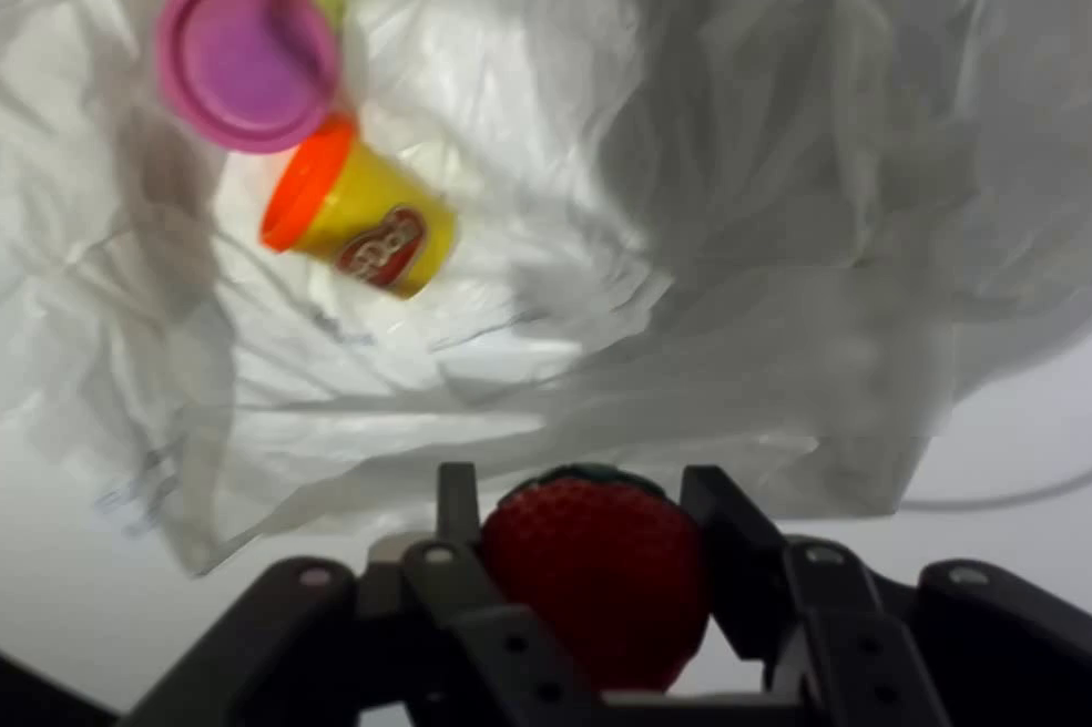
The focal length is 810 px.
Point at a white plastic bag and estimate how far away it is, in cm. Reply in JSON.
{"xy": [768, 186], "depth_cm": 28.6}
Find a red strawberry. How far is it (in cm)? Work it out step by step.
Location: (591, 546)
Edge pixels: (528, 486), (694, 654)
Apparent size = √((694 − 528)² + (654 − 486)²) = 236 px
Real size ≈ 4.1 cm
Depth = focal length × real size ÷ apparent size = 810 × 4.1 ÷ 236 = 14.1 cm
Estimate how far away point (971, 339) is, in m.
0.322
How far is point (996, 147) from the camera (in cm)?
27.7
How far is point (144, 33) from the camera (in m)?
0.234
